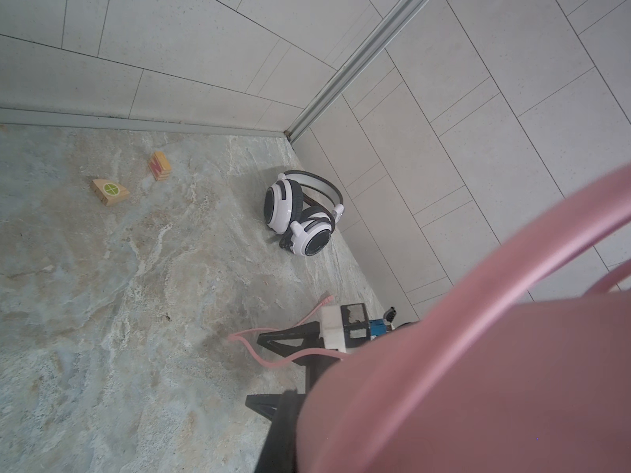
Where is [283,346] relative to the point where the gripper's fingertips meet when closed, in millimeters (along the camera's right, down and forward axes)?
(-37, 82, 253)

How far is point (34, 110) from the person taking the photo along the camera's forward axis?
1.074 ft

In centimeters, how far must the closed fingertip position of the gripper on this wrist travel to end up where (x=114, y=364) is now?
27.6

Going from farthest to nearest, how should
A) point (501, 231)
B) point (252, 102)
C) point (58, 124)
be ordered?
1. point (501, 231)
2. point (252, 102)
3. point (58, 124)

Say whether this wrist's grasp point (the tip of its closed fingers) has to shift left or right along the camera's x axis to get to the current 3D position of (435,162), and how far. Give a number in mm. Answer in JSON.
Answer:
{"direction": "right", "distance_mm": 296}

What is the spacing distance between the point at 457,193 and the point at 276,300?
0.498 metres

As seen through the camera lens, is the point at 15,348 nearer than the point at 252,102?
Yes

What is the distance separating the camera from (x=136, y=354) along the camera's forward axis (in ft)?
0.913

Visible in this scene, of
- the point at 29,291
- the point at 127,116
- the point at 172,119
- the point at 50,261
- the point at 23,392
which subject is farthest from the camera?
the point at 172,119

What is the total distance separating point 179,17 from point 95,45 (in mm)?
109

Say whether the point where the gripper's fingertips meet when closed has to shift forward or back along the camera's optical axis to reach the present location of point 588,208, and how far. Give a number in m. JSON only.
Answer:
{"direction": "back", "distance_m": 0.022}

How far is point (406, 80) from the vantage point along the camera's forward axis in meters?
0.662

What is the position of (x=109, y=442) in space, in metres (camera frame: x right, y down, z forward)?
(-0.199, 0.185, 0.230)

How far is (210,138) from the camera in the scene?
1.726 ft

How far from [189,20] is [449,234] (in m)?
0.665

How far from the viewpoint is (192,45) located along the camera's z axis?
0.404 m

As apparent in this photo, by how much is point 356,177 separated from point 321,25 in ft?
1.129

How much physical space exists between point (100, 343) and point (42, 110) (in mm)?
305

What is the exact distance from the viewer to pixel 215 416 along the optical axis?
1.017ft

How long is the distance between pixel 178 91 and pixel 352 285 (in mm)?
531

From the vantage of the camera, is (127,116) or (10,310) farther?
(127,116)

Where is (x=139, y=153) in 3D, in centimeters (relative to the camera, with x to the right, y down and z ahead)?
(-27.1, -11.9, 39.5)

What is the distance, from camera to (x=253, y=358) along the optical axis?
382 millimetres

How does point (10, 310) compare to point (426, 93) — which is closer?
point (10, 310)

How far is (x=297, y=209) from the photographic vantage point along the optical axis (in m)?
0.481

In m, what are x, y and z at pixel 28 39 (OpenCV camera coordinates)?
(-0.311, -0.200, 0.276)

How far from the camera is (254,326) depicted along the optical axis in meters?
0.409
